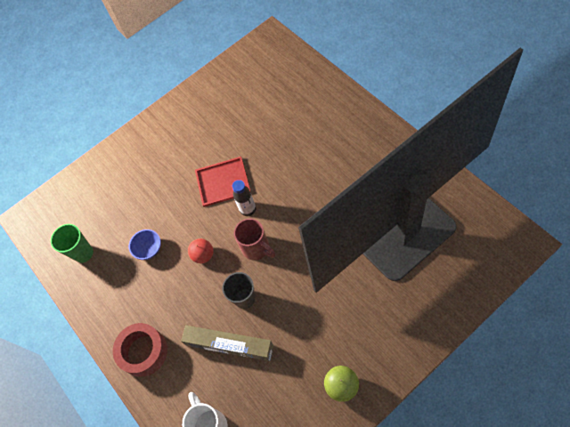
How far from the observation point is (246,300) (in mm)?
1286

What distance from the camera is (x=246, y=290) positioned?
1.378 meters

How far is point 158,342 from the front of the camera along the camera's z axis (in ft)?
4.269

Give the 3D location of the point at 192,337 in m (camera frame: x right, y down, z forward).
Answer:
(-0.209, 0.282, 1.302)

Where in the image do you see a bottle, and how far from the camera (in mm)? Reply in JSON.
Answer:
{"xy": [243, 198], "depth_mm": 1388}

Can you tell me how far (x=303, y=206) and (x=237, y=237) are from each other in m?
0.197

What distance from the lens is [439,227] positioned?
1381 millimetres

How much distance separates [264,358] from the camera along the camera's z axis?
1286 millimetres

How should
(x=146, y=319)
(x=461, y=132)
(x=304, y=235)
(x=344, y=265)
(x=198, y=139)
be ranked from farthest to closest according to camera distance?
(x=198, y=139) > (x=146, y=319) > (x=344, y=265) > (x=461, y=132) > (x=304, y=235)

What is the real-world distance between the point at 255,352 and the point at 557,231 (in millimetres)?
1428

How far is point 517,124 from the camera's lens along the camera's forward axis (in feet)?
7.814

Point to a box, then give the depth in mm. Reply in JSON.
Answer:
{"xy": [227, 342], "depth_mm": 1286}

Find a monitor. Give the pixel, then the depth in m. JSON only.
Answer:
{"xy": [406, 189], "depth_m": 1.140}

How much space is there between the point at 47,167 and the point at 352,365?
1868 millimetres

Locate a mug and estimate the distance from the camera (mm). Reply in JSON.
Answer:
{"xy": [249, 236], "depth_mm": 1440}

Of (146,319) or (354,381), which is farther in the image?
(146,319)

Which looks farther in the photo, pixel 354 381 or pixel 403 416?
pixel 403 416

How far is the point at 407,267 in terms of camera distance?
1.347 meters

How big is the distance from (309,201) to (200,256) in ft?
1.015

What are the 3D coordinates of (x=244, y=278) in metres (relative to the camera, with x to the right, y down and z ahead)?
(-0.094, 0.152, 1.330)

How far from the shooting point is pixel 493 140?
7.743ft
